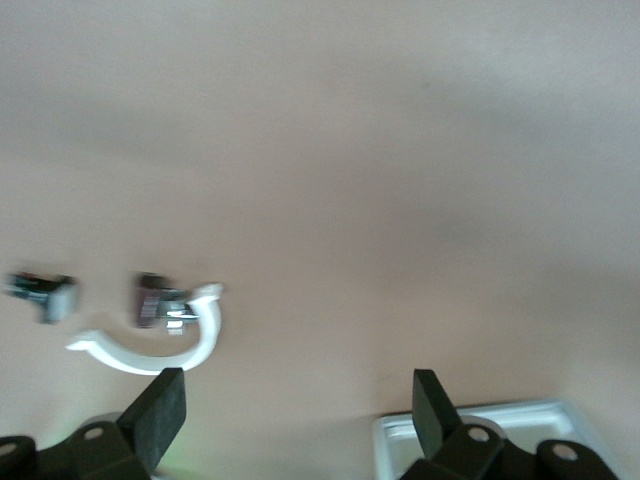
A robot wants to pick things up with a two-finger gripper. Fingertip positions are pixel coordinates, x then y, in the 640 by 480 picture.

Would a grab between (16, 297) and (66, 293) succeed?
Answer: No

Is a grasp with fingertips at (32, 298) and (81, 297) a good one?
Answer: No

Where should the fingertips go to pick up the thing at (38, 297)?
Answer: [[0, 282], [77, 303]]

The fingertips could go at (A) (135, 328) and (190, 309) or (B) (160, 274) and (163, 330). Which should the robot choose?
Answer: B

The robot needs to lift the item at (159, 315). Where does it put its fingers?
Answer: [[130, 310], [194, 328]]

